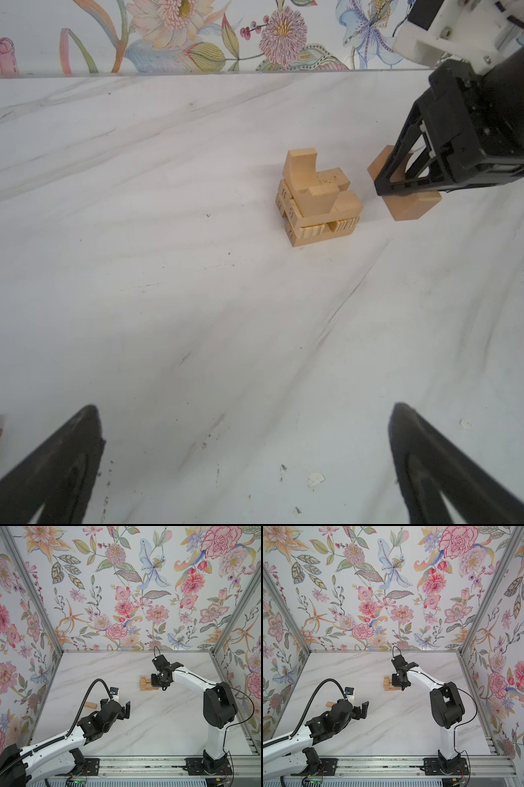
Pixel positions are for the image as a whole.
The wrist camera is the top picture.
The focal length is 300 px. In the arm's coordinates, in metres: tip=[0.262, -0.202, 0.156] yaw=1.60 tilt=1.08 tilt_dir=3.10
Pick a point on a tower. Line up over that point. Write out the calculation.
Tower: pixel (319, 204)
Where the gripper would land: (218, 453)
Error right in the image ≈ 0.083 m
Error up in the image ≈ 0.183 m
Image right, in the arm's axes = (cos(yaw), sin(yaw)) = (cos(1.60), sin(1.60)) = (-0.029, 1.000)
Image up, in the arm's axes = (-sin(yaw), cos(yaw)) = (-1.000, -0.029)
Move = error right · image right + error up · image up = 0.083 · (-0.029, 1.000) + 0.183 · (-1.000, -0.029) = (-0.185, 0.078) m
Goal = tip + move = (0.262, -0.202) + (-0.185, 0.078) = (0.077, -0.124) m
Length of the move = √((-0.185)² + 0.078²) = 0.201 m
Lined up to begin with (within 0.02 m)? 0.201 ≥ 0.02, so no
